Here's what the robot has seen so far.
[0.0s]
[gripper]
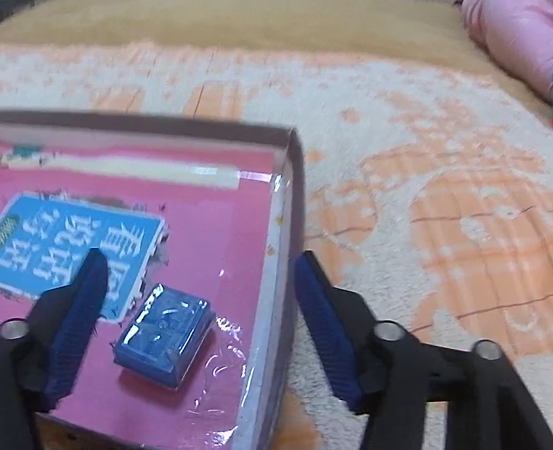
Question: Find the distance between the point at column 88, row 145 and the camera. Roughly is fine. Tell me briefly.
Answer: Estimated at 0.28 m.

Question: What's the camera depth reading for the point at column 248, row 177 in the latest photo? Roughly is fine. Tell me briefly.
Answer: 0.28 m from the camera.

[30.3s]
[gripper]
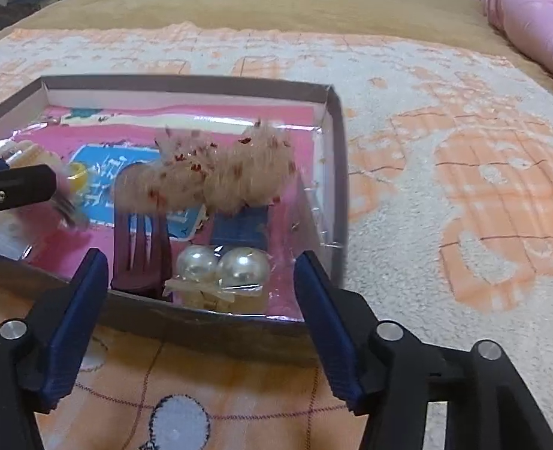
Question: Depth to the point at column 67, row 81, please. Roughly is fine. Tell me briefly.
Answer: Roughly 0.31 m.

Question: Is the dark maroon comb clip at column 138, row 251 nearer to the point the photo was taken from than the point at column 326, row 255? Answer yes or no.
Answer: No

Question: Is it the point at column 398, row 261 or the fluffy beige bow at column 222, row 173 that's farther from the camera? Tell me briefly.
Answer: Probably the point at column 398, row 261.

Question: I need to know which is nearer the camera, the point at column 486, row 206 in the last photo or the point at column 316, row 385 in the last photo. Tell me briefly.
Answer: Closer: the point at column 316, row 385 in the last photo

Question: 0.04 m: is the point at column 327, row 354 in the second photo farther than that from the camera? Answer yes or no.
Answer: Yes

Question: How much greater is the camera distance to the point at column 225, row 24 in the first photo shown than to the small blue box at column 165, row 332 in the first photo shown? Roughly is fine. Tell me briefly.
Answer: 0.50 m more distance.

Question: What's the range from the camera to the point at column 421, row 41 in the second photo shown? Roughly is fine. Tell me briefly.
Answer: Estimated at 0.56 m.

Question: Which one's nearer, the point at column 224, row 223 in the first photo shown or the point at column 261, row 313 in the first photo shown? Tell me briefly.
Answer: The closer one is the point at column 261, row 313 in the first photo shown.

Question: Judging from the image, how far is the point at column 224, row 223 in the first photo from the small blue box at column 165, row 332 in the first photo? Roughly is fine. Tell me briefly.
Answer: Somewhere around 0.10 m.

